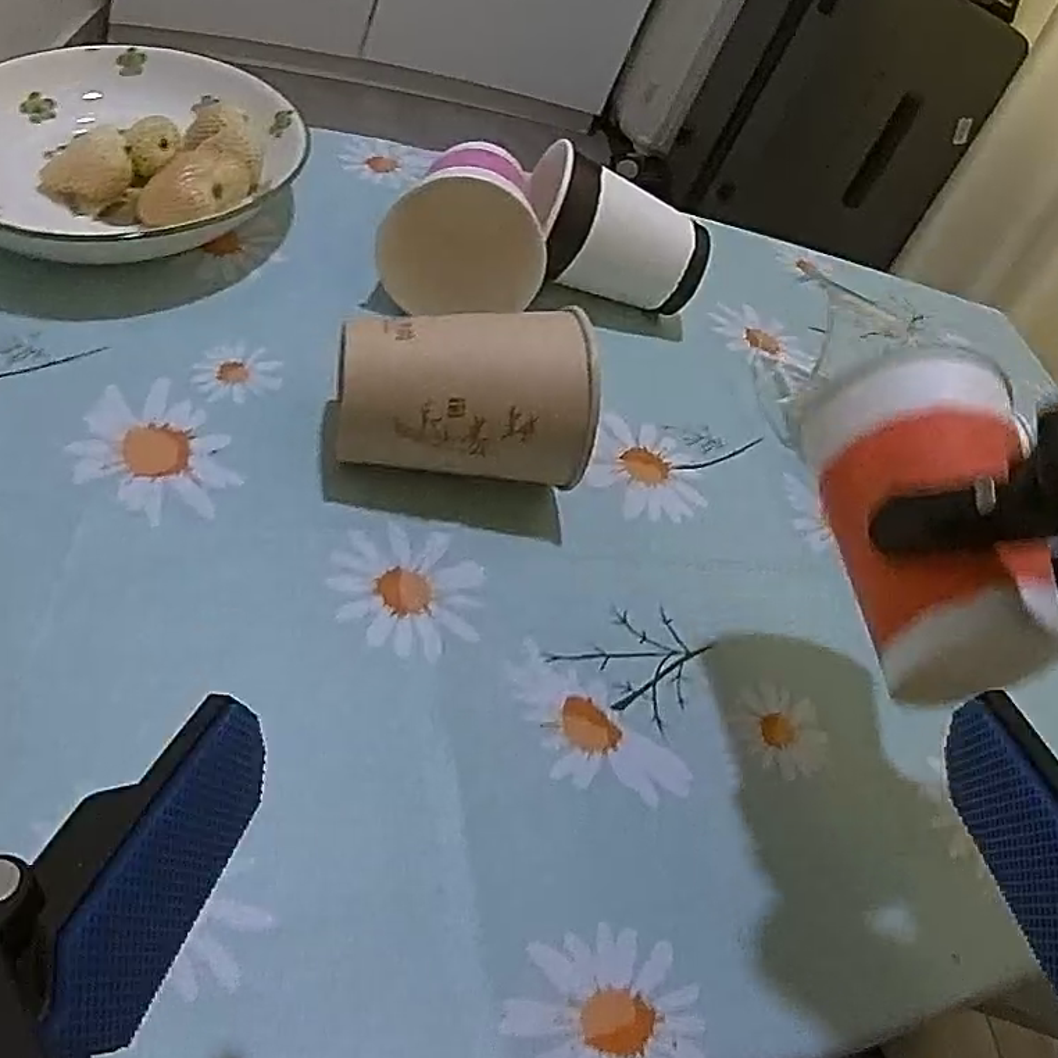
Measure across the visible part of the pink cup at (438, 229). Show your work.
Real size ≈ 7.1 cm
Edges: (378, 232), (541, 226)
Size in the image = sqrt((541 - 378)^2 + (232 - 226)^2) = 163 px
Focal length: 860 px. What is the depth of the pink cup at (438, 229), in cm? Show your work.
Distance from the camera = focal length * real size / size in the image = 860 * 7.1 / 163 = 37.5 cm
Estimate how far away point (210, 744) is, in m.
0.09
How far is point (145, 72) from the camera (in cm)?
39.8
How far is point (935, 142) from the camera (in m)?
1.25
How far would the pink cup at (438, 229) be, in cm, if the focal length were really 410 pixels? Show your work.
Distance from the camera = focal length * real size / size in the image = 410 * 7.1 / 163 = 17.9 cm
